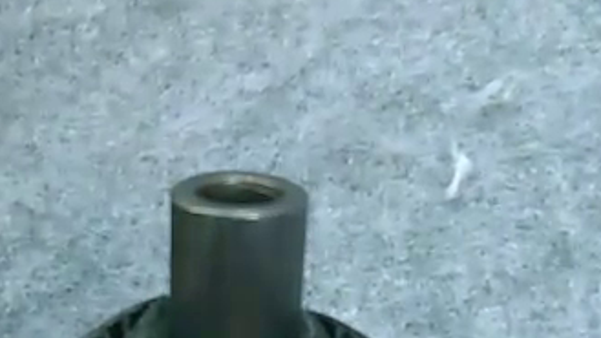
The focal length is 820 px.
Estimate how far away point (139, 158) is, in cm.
19.9
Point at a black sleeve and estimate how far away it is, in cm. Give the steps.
Pixel: (238, 282)
Edges: (177, 311), (305, 312)
Size in pixels = sqrt((305 - 177)^2 + (312 - 311)^2) = 128 px
True size ≈ 1.8 cm
Distance = focal length * true size / size in pixels = 820 * 1.8 / 128 = 11.5 cm
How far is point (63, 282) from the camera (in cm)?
19.7
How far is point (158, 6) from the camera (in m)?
0.21
